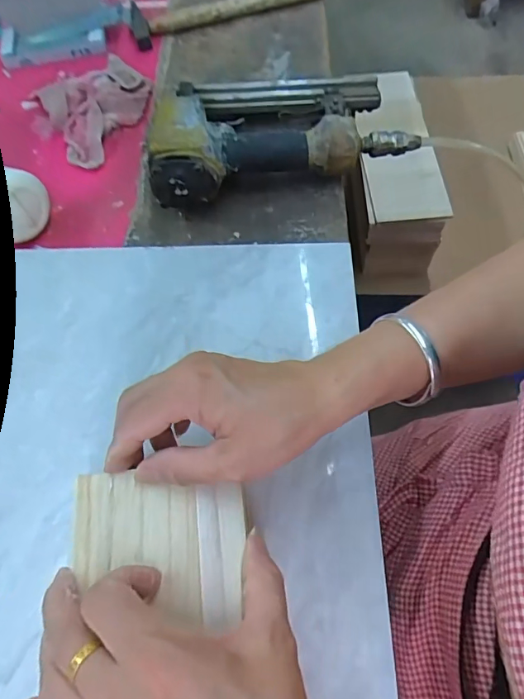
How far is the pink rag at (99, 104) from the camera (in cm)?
50.4
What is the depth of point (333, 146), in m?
0.423
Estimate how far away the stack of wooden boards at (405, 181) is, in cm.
70.5
